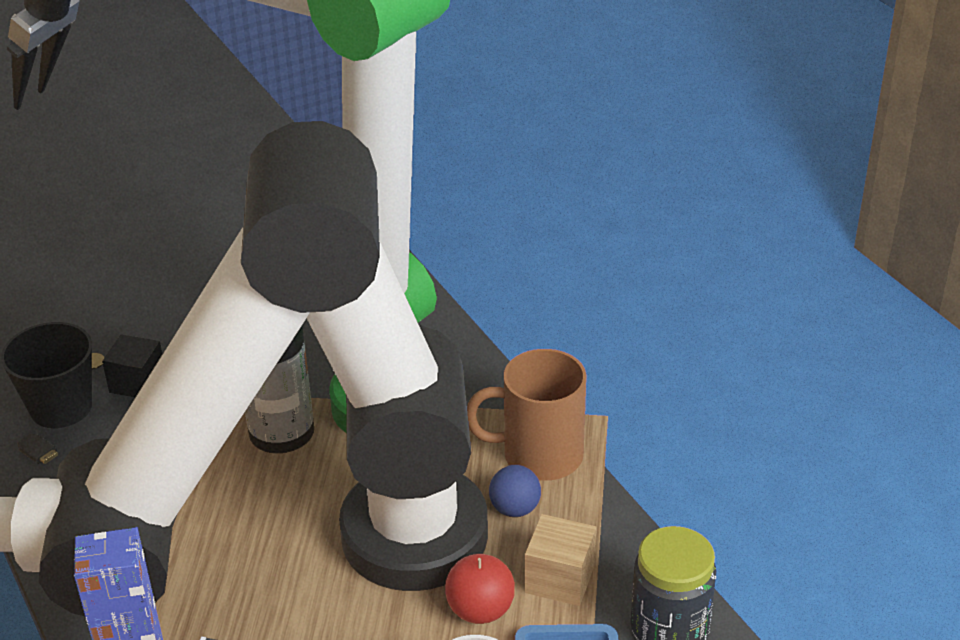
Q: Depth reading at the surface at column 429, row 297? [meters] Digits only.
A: 1.47
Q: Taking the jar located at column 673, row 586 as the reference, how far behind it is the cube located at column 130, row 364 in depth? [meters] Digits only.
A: 0.30
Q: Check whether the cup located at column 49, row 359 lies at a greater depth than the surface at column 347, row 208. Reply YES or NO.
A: YES
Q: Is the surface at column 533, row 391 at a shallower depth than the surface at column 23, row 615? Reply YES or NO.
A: YES
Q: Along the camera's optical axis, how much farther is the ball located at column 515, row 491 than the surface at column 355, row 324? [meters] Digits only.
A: 0.20
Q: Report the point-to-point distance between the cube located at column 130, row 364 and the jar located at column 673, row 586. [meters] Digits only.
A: 0.61
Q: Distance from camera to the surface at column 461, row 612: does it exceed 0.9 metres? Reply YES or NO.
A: YES
